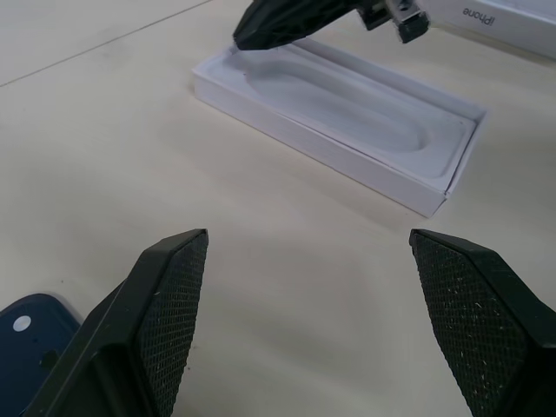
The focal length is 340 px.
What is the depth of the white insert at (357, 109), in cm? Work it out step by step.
Real span ≈ 16.5 cm
Endpoints: (229, 51), (460, 157)
Span in pixels = √((460 − 229)² + (157 − 51)²) = 254 px
Distance from the camera = focal length × real span / span in pixels = 340 × 16.5 / 254 = 22.1 cm
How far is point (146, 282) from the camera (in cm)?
6.7
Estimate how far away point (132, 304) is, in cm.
6.2
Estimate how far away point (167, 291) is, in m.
0.069
